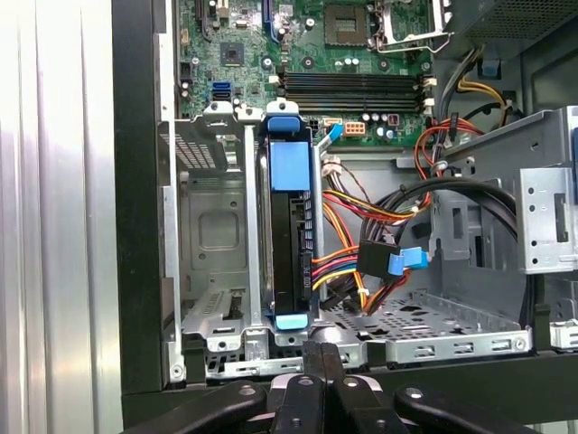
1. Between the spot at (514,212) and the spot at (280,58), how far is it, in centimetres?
about 24.7 centimetres
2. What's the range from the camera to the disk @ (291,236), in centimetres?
about 20.0 centimetres
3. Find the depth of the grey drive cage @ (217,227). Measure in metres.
about 0.348 metres
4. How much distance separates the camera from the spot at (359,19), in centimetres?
about 35.5 centimetres
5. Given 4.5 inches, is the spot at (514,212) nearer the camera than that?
no
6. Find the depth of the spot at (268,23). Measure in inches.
about 13.5 inches
